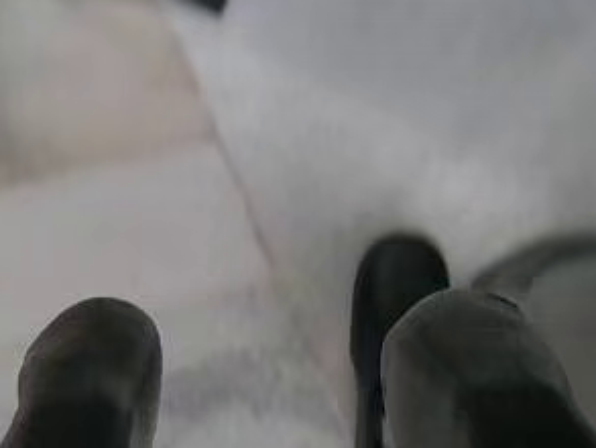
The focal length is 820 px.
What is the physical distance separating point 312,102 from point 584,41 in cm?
18.8

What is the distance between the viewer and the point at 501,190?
596 mm

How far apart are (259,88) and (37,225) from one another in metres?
0.186

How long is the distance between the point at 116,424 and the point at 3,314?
1.834ft

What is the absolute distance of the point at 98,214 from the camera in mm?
586

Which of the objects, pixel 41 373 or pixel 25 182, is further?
pixel 25 182

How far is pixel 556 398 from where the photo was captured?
78mm

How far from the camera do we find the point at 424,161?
592 millimetres

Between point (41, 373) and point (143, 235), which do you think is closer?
point (41, 373)

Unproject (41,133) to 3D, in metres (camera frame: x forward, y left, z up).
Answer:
(0.582, 0.183, 0.065)

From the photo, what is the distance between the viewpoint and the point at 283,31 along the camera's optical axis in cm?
58.2

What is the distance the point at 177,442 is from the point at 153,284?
121mm

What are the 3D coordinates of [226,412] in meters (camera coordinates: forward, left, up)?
(0.598, 0.052, -0.140)

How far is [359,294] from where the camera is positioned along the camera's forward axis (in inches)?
23.13

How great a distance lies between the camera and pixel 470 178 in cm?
59.4

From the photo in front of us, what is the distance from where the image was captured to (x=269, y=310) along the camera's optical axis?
594 millimetres

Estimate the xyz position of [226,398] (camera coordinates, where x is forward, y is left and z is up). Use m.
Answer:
(0.597, 0.052, -0.129)

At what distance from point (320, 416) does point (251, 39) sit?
0.894 feet

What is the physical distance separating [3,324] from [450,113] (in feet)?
1.167

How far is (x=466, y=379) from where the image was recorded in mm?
81

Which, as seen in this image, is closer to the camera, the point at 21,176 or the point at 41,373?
the point at 41,373
